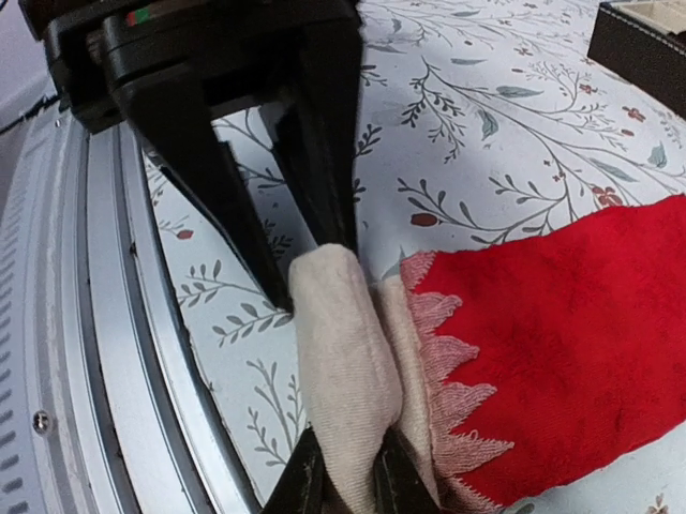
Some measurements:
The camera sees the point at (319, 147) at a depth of 0.106 m.
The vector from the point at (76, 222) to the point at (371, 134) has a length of 0.173 m.
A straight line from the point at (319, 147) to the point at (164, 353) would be 0.093 m long.
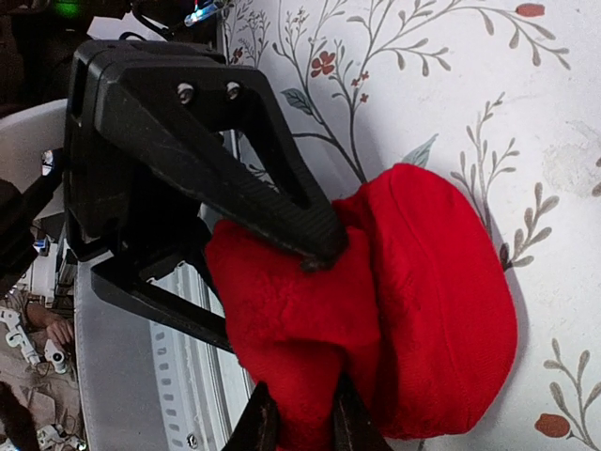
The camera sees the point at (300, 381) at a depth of 0.070 m.
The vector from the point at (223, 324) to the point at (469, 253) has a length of 0.094 m.
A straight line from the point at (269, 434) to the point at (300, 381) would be 0.015 m long.
